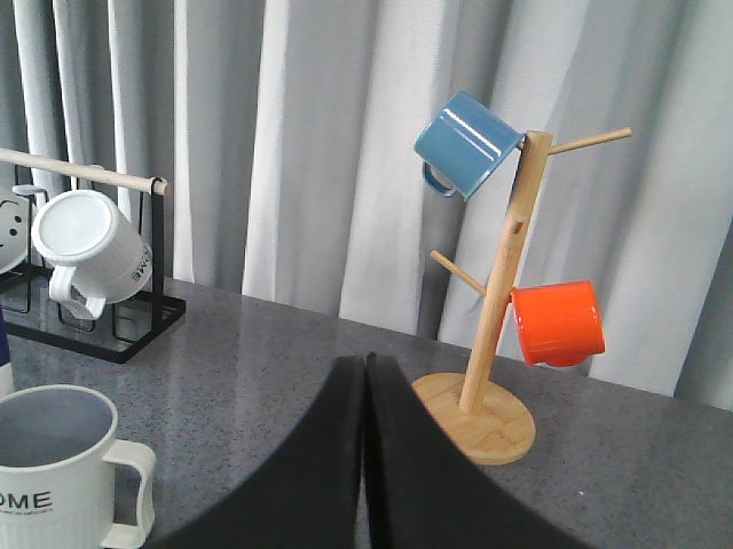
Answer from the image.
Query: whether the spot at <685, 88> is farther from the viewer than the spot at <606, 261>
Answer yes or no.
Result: no
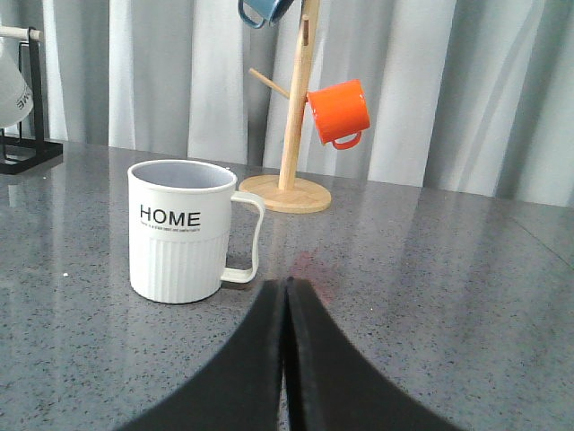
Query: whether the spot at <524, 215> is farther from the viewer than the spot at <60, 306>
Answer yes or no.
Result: yes
